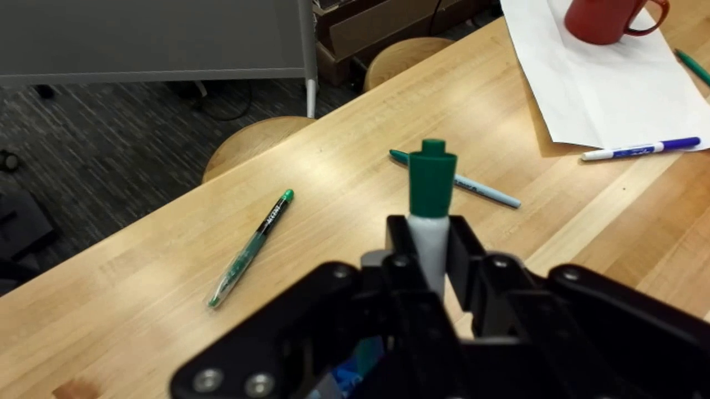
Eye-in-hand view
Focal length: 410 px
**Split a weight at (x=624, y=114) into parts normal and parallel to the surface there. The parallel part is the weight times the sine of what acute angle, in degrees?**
1

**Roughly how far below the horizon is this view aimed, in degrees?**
60

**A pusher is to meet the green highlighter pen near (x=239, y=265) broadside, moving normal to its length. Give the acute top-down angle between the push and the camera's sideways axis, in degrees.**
25

